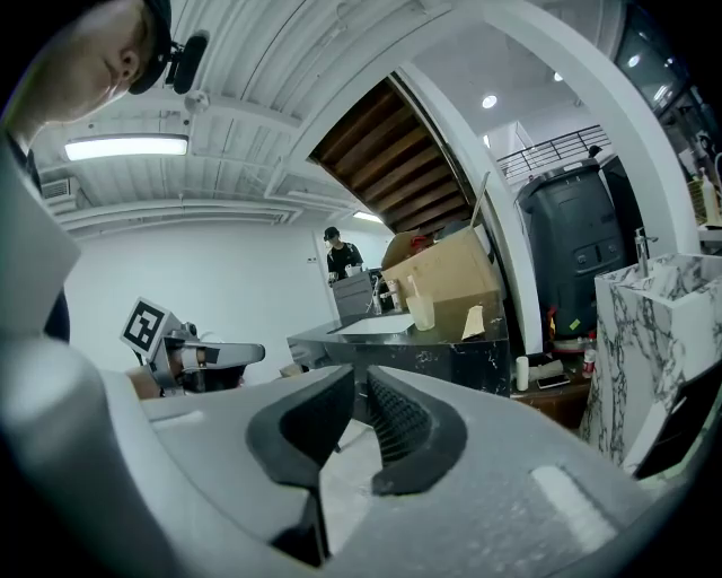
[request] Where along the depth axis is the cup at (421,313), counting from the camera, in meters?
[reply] ~0.472 m
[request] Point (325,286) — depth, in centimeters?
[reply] ~301.6 cm
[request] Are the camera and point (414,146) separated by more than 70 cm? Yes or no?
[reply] yes
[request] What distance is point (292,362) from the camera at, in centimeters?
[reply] ~233.5 cm
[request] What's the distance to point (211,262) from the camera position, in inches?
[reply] ~73.2 in
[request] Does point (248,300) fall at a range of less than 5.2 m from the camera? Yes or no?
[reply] yes
